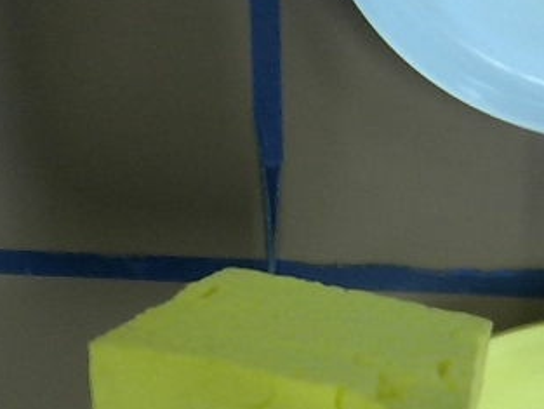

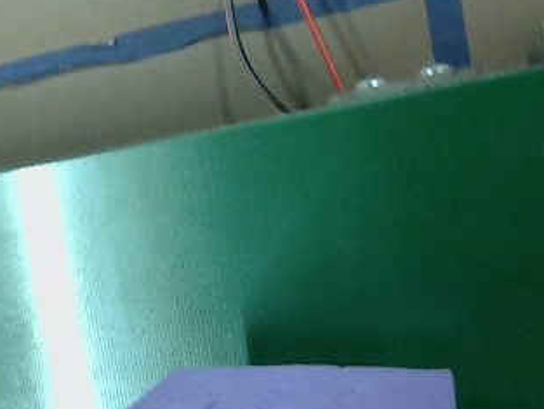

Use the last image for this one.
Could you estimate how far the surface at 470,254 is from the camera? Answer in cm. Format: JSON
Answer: {"result_cm": 17.4}
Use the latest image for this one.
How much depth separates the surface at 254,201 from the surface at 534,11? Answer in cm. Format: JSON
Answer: {"result_cm": 4.9}
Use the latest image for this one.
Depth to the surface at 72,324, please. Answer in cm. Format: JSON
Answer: {"result_cm": 20.0}
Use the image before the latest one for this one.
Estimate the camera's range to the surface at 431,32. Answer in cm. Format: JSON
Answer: {"result_cm": 24.5}
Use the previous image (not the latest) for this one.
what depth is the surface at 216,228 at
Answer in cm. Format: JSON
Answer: {"result_cm": 28.6}
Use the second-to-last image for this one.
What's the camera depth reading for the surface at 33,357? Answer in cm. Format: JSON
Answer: {"result_cm": 32.0}
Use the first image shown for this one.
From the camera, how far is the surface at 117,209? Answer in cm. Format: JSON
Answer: {"result_cm": 29.4}
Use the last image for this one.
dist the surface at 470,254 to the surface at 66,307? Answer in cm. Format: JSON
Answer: {"result_cm": 9.9}
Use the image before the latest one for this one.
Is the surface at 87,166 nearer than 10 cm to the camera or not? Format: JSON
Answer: {"result": false}
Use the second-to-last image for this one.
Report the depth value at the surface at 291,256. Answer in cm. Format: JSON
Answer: {"result_cm": 28.2}
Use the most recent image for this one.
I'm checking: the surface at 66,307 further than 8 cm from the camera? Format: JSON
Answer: {"result": true}
